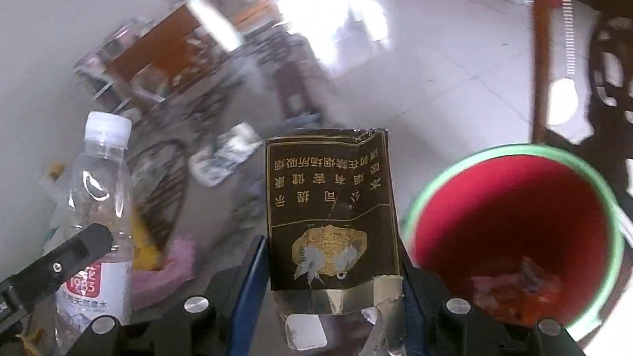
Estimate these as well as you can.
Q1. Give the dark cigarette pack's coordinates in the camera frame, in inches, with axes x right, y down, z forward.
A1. [0.1, 0.7, 4.1]

